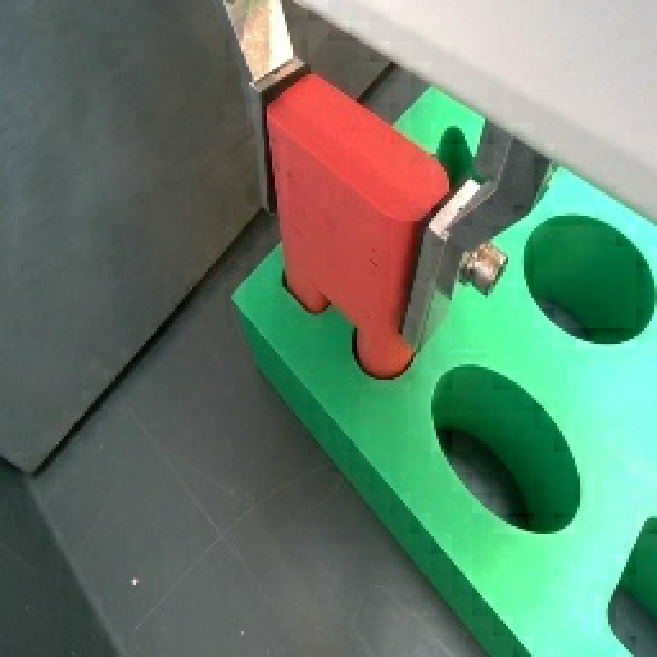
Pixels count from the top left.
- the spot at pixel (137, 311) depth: 22.2 cm.
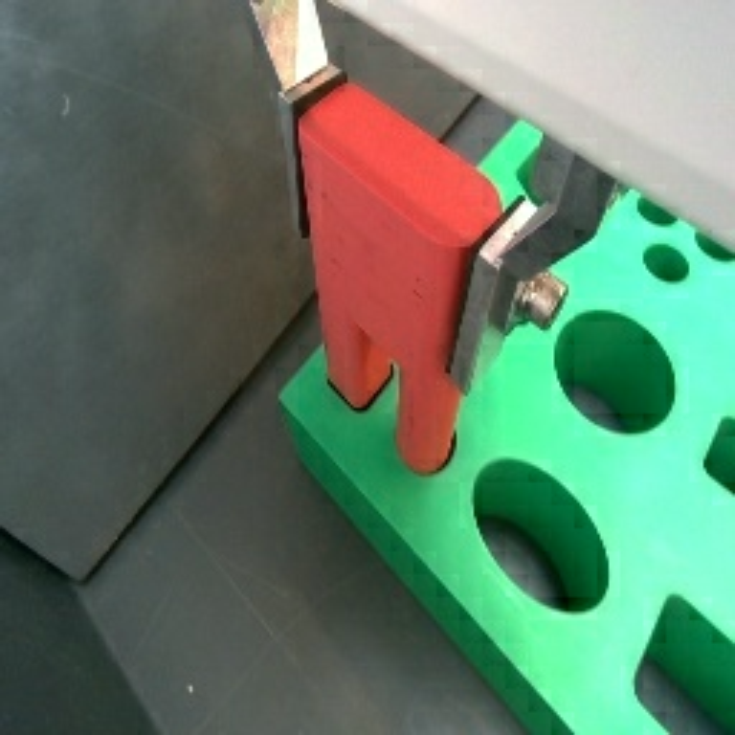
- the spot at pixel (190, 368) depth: 25.4 cm.
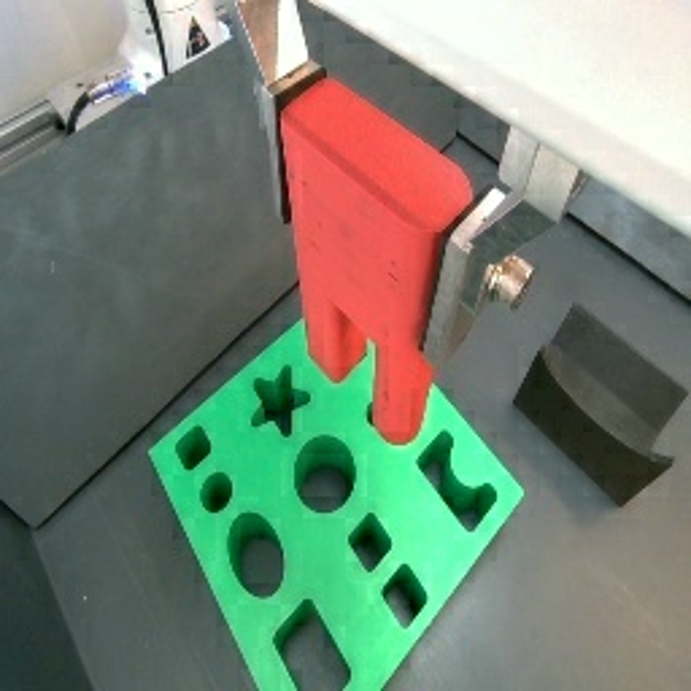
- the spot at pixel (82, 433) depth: 39.8 cm.
